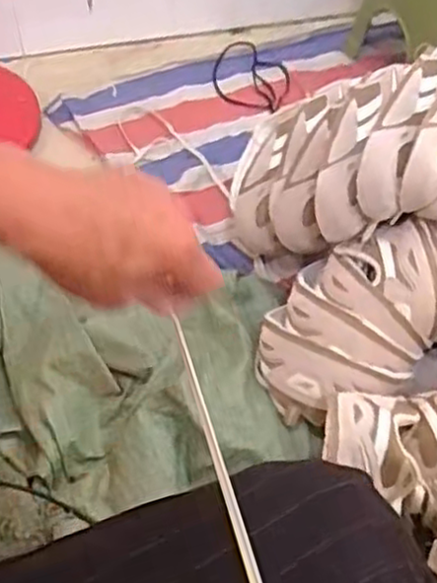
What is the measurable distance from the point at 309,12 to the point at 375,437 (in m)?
1.18

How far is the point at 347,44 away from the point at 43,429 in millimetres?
1070

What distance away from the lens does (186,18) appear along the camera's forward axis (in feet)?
5.41

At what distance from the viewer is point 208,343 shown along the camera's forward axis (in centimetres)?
88.8

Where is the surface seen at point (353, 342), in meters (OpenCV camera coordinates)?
(0.149, 0.056, 0.801)

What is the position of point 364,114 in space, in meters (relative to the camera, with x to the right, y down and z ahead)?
(0.166, -0.203, 0.826)

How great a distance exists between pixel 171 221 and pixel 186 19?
1421 mm

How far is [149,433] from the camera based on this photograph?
2.728 ft

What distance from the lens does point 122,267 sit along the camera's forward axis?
0.36 meters

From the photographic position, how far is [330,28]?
1.53 m

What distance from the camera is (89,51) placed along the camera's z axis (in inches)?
65.56

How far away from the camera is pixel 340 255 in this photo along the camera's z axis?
85.7 centimetres

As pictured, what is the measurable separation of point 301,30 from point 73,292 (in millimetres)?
1341

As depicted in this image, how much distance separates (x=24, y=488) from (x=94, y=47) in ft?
3.87

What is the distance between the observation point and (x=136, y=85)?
1.49 meters

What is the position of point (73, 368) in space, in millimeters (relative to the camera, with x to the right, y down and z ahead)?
(-181, 95, 887)

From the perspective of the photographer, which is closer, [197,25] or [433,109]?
[433,109]

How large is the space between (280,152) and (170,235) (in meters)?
0.62

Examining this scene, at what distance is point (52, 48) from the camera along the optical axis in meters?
1.65

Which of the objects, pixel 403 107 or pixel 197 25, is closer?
pixel 403 107
